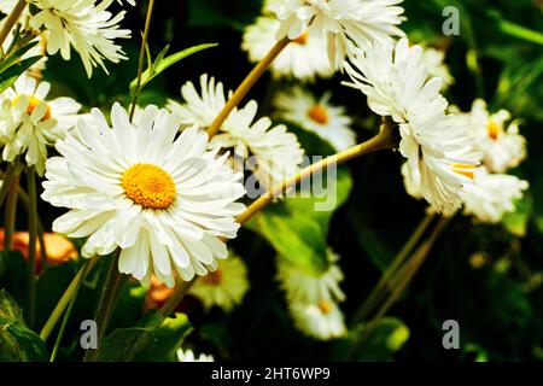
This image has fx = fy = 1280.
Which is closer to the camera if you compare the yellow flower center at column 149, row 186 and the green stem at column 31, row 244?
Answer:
the yellow flower center
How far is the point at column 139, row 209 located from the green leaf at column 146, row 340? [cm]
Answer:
~6.7 centimeters
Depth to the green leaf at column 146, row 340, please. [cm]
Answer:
~42.6 centimeters
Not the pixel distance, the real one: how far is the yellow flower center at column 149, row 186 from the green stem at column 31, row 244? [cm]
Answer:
~7.8 centimeters
